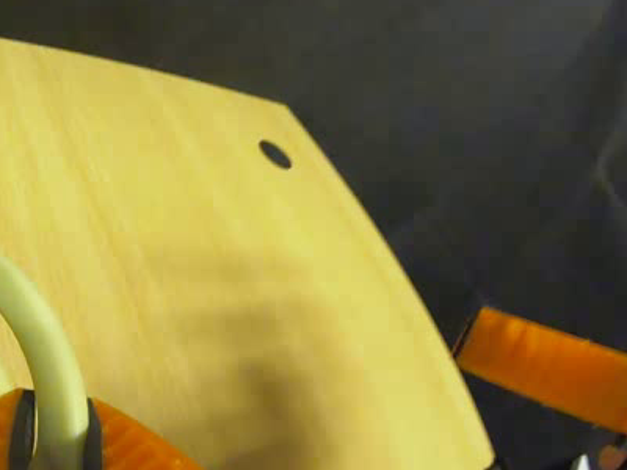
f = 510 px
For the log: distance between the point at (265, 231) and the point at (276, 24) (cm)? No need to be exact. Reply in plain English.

The straight-line distance between the point at (265, 231) and the point at (276, 24) is 32cm.

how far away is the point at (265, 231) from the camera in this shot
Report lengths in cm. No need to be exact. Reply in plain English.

In this image, the depth of the point at (265, 231) is roughly 62cm.

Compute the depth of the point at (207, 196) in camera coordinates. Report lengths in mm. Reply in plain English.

The point at (207, 196) sits 587mm from the camera.

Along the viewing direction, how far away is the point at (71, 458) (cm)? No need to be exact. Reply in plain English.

The z-distance from the camera to the point at (71, 458) is 11cm.

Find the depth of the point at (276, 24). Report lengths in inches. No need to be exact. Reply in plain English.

From where the picture was taken, the point at (276, 24) is about 26in away.

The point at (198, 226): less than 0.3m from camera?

nope

